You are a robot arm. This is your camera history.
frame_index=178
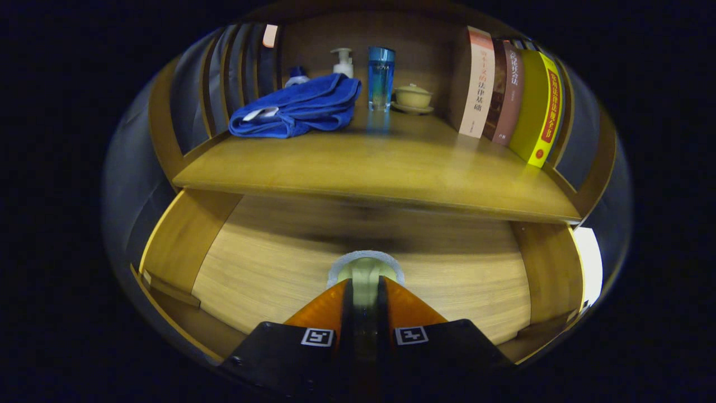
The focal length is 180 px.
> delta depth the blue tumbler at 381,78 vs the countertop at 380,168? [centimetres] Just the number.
13.0
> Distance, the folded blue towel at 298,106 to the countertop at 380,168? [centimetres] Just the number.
14.6
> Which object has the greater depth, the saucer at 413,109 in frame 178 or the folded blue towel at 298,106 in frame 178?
saucer
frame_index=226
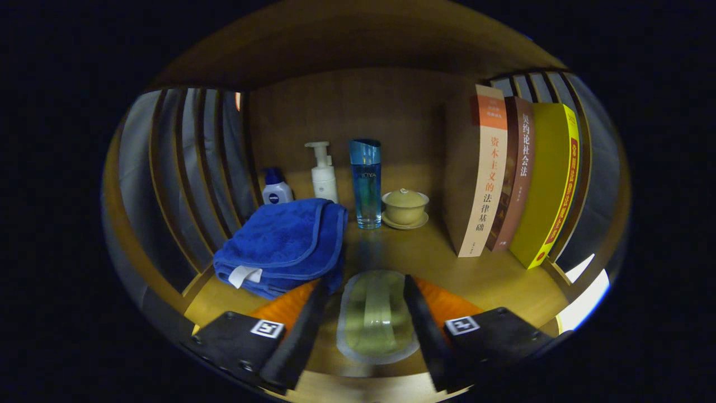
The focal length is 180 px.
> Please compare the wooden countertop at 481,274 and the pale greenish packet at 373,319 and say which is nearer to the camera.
pale greenish packet
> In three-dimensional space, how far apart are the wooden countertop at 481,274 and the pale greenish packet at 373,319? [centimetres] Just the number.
17.8
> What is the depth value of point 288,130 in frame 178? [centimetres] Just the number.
19.0
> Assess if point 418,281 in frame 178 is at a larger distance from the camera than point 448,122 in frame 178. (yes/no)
no
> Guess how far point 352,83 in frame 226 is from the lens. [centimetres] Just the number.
27.7
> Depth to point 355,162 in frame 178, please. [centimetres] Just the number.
15.3
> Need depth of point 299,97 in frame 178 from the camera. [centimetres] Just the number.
18.6
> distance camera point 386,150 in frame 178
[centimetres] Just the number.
17.3
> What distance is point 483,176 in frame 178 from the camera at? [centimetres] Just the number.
14.4
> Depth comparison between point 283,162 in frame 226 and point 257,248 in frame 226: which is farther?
point 283,162 in frame 226
